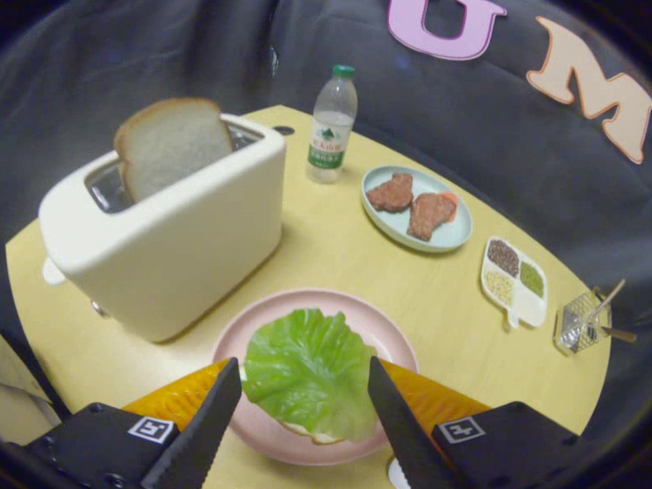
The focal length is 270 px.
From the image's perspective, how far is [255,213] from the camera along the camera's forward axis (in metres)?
0.240

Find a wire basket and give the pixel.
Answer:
(575, 318)

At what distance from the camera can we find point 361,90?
0.605m

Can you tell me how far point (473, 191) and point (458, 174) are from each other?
64mm

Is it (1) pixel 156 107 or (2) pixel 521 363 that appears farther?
(2) pixel 521 363

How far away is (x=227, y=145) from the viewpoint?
216 mm

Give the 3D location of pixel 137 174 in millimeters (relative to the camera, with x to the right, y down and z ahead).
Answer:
(-142, -63, 164)

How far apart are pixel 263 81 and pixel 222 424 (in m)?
0.938

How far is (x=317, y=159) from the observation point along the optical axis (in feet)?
1.345

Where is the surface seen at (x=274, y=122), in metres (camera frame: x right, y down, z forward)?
(-0.123, -0.347, 0.596)

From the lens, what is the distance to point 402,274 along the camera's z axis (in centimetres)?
35.8

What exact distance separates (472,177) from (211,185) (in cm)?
63.3

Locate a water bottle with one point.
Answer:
(332, 125)

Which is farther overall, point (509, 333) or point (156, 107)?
point (509, 333)

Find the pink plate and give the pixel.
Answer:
(374, 327)

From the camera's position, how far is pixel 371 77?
564 millimetres

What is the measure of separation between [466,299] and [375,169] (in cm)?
28.5

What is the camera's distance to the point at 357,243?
1.243 ft

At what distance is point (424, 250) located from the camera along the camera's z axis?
1.230ft

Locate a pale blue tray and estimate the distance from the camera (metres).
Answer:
[441,239], 0.405 metres

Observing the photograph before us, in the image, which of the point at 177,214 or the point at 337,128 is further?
the point at 337,128

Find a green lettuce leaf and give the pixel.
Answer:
[309,371]

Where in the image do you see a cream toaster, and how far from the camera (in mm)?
(168, 236), 161 mm
